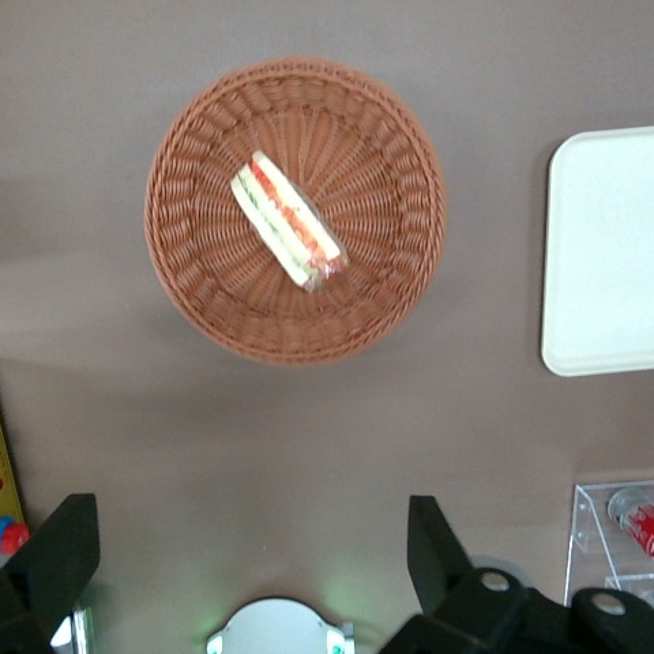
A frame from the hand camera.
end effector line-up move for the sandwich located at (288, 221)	right by 0.6 centimetres, up by 10.0 centimetres
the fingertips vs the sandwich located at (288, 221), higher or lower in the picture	lower
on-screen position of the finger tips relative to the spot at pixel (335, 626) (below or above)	above
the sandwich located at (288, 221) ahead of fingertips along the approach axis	32.8 centimetres
